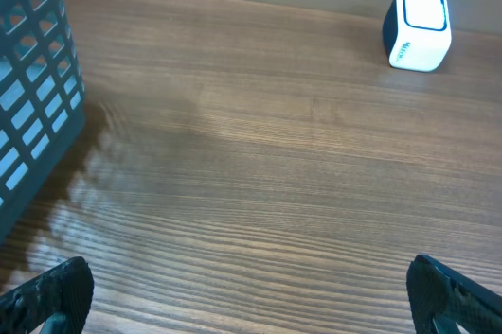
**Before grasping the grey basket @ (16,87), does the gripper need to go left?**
Yep.

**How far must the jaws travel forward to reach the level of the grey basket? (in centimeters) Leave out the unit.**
18.1

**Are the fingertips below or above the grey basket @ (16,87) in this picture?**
Below.

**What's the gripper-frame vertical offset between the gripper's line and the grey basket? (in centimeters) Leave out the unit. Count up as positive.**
+1.9

